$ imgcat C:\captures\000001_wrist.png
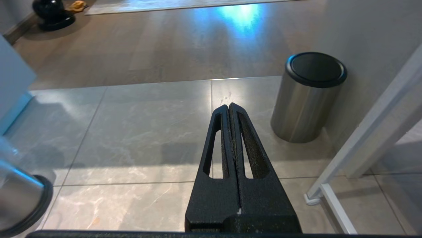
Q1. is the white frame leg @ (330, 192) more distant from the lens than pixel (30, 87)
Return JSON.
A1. {"result": false}

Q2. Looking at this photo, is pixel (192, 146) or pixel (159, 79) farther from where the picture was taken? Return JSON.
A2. {"result": "pixel (159, 79)"}

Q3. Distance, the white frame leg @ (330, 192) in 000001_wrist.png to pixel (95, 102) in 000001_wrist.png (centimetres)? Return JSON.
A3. {"result_cm": 111.5}

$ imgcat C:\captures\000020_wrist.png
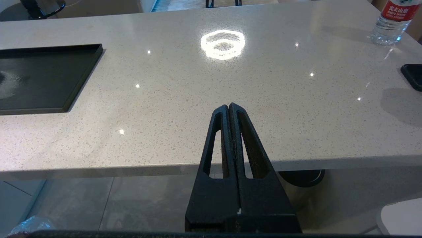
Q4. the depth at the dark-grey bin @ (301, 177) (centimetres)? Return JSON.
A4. {"result_cm": 85.4}

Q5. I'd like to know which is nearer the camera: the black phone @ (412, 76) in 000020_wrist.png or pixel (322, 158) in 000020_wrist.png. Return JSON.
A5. {"result": "pixel (322, 158) in 000020_wrist.png"}

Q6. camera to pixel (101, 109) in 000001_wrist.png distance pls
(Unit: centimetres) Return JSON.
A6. {"result_cm": 106.3}

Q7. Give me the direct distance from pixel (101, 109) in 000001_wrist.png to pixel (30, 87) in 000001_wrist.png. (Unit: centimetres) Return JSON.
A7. {"result_cm": 53.4}

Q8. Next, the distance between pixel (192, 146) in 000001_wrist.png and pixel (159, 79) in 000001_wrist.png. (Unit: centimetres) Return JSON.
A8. {"result_cm": 51.2}

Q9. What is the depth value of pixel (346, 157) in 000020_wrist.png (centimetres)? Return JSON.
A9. {"result_cm": 33.2}

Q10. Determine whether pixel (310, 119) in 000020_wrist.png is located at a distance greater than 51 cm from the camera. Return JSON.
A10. {"result": false}

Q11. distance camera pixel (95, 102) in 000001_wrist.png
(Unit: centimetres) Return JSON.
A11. {"result_cm": 109.7}

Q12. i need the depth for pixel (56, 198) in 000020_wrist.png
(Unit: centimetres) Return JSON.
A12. {"result_cm": 115.0}

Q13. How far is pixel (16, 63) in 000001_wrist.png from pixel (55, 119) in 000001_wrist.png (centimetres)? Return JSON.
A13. {"result_cm": 32.3}

